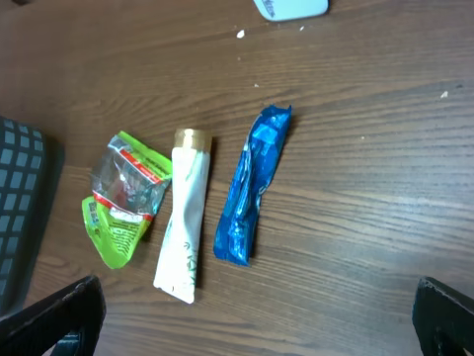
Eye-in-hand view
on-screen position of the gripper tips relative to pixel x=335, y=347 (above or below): above
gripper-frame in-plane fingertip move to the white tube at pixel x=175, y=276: left by 10.3 cm and down by 20.7 cm
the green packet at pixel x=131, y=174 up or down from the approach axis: down
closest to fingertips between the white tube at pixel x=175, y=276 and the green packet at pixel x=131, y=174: white tube
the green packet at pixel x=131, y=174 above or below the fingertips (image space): above
